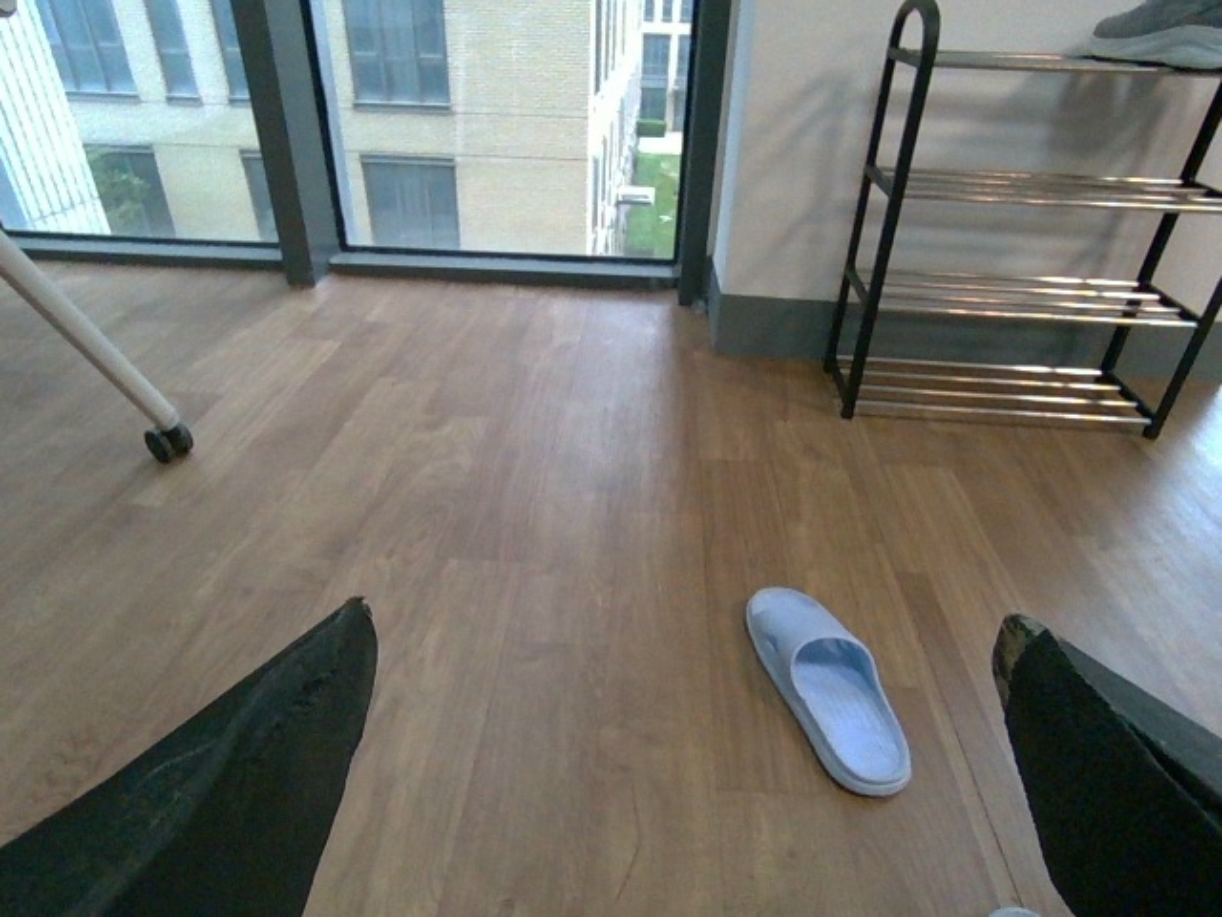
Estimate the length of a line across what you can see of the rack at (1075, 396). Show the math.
Physical size: about 51.6 cm
Edge pixels: (858, 202), (1157, 263)
Apparent size = sqrt((1157 - 858)^2 + (263 - 202)^2) = 305 px
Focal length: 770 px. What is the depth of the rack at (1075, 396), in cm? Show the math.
Distance = focal length * physical size / apparent size = 770 * 51.6 / 305 = 130.3 cm
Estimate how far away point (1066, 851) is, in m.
0.084
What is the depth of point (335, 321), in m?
1.582
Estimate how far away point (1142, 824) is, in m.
0.074
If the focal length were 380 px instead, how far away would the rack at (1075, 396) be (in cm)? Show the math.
Distance = focal length * physical size / apparent size = 380 * 51.6 / 305 = 64.3 cm
